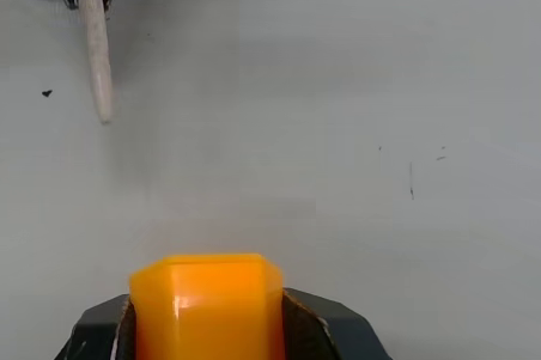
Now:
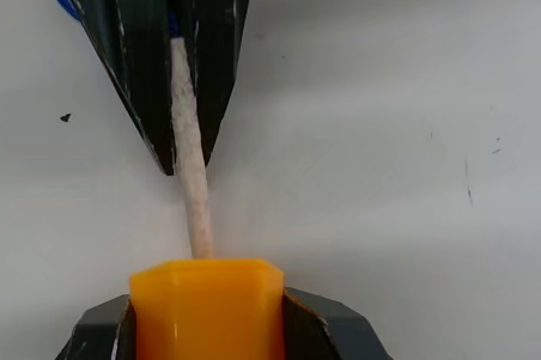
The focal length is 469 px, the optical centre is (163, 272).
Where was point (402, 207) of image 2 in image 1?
[345, 197]
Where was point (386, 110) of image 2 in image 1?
[338, 113]
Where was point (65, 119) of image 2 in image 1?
[46, 94]
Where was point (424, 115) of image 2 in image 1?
[374, 122]
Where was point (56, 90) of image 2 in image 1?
[44, 70]
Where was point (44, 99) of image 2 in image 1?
[32, 77]
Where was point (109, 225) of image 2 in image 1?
[68, 185]
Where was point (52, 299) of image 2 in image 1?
[3, 243]
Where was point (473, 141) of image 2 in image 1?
[419, 149]
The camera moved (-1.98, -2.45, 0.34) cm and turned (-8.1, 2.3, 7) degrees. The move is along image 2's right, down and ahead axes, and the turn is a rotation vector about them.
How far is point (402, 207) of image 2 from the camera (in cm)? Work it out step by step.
Same point in image 1: (345, 197)
Lens distortion: small
With the camera's turn undone = (345, 197) rotated by (8.1, -2.3, -7) degrees = (315, 107)
Shift in y = 107 − 207 = -100 px
Pixels from centre = 107 − 272 = -165 px
Depth = (focal length × move down − pixels from centre × move ahead) ÷ shift = (469 × (-2.45) − (-165) × 0.34) ÷ (-100) = (-1149.05 − (-56.1)) ÷ (-100) = -1092.95 ÷ (-100) = 10.9 cm
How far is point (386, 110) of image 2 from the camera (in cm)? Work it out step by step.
Same point in image 1: (338, 113)
Lens distortion: small
With the camera's turn undone = (338, 113) rotated by (8.1, -2.3, -7) degrees = (302, 17)
Shift in y = 17 − 110 = -93 px
Pixels from centre = 17 − 272 = -255 px
Depth = (focal length × move down − pixels from centre × move ahead) ÷ shift = (469 × (-2.45) − (-255) × 0.34) ÷ (-93) = (-1149.05 − (-86.7)) ÷ (-93) = -1062.35 ÷ (-93) = 11.4 cm
